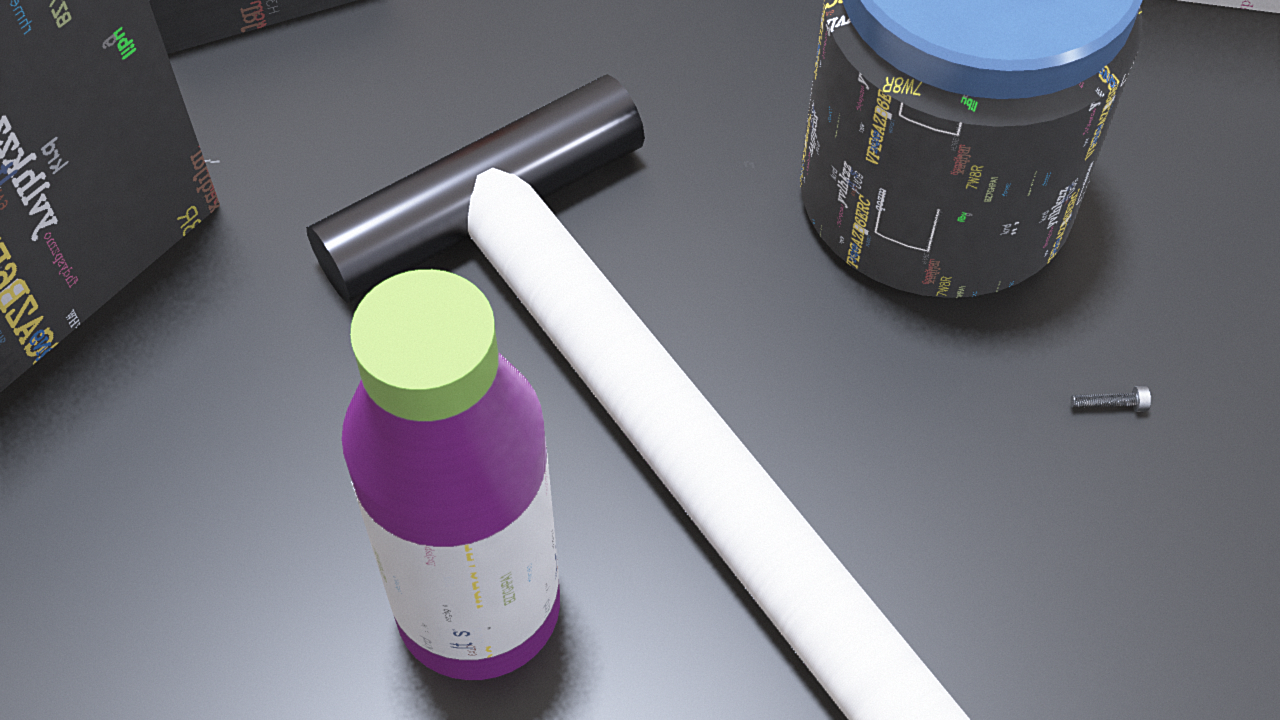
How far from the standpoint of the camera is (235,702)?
0.45 metres

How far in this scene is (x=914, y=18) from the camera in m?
0.43

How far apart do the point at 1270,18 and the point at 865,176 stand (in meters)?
0.20

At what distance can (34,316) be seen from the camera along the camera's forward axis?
0.49 metres

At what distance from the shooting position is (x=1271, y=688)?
0.45 meters

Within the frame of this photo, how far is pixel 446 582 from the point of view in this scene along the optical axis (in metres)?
0.39

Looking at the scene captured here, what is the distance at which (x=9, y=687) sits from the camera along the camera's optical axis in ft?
1.47

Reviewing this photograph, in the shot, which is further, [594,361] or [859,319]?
[859,319]

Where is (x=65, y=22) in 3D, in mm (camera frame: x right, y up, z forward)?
(-153, 90, 435)

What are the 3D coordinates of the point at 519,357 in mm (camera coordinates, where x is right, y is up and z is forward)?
(-37, 1, 504)

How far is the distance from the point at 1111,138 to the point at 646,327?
0.596ft

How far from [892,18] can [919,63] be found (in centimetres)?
1.4

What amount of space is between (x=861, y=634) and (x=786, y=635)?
22mm

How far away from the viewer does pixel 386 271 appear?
0.50 m

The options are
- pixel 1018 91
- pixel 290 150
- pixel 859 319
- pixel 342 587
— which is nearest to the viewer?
pixel 1018 91

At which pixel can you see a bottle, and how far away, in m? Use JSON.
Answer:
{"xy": [451, 477], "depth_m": 0.359}

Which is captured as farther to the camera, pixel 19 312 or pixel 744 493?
pixel 19 312

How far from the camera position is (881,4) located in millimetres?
437

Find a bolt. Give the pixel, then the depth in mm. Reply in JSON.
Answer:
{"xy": [1121, 399], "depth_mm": 491}
